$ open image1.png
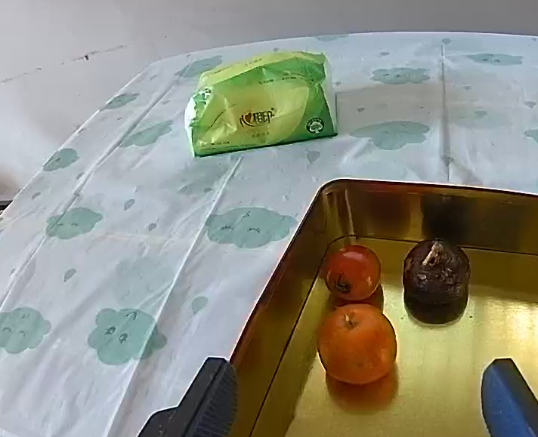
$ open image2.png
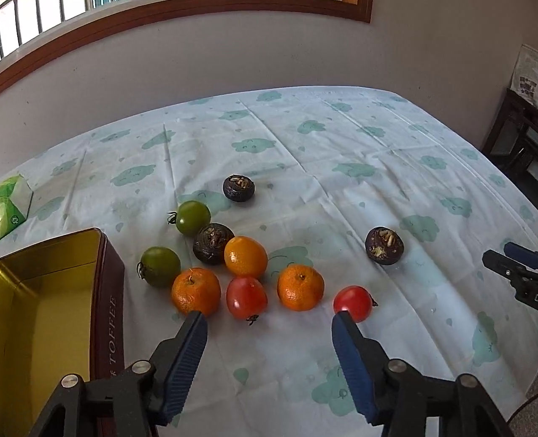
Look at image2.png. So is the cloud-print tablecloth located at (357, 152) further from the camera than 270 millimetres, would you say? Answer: yep
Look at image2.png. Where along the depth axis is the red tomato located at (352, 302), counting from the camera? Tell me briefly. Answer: About 186 millimetres from the camera.
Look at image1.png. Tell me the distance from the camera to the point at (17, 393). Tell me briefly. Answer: Roughly 277 millimetres from the viewpoint.
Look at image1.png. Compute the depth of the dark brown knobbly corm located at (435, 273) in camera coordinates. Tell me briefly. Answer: 242 millimetres or so.
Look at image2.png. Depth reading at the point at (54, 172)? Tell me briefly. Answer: Somewhere near 372 millimetres.
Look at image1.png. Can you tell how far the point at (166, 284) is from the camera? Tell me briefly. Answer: Looks like 320 millimetres.
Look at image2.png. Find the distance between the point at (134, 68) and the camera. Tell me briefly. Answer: Somewhere near 603 millimetres.
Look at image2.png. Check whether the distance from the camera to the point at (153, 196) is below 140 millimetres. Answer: nope
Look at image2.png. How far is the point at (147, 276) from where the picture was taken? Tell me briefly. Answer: I'd say 201 millimetres.
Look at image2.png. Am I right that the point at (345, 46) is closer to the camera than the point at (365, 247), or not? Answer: nope
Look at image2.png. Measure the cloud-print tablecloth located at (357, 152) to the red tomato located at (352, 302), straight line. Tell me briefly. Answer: About 278 millimetres, straight-line.
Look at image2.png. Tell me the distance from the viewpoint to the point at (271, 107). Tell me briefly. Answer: Around 513 millimetres.
